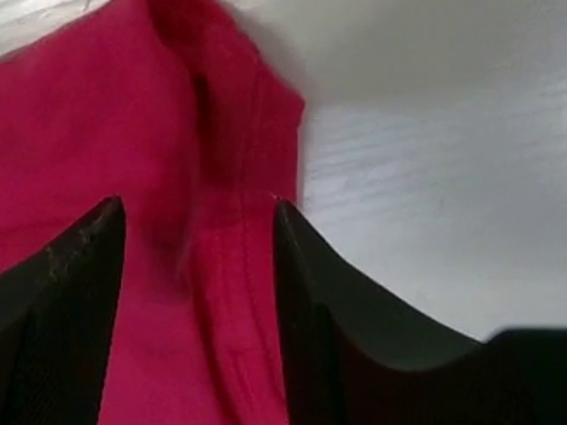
the point at (249,334) z-depth (centimeters):
20.5
farther from viewpoint the point at (208,292) vs the point at (517,59):
point at (208,292)
the point at (322,113) to the point at (249,334) dist (centimeters):
7.3
farther one between the point at (322,113) and the point at (210,391):
point at (210,391)
measured depth of the point at (514,68) (centimeters):
15.5
the point at (509,310) depth value (centimeters):
19.0
